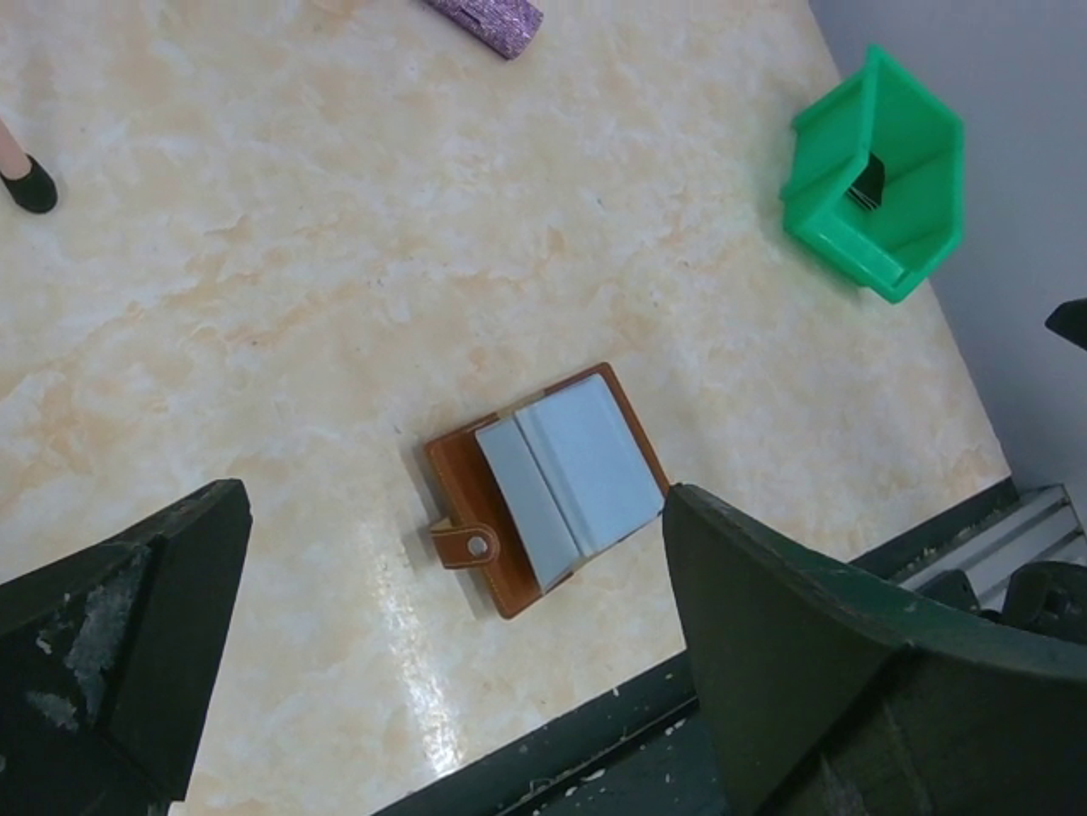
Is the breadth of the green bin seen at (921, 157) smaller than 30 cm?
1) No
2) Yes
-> 2
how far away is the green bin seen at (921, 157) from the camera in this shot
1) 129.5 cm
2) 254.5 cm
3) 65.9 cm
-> 3
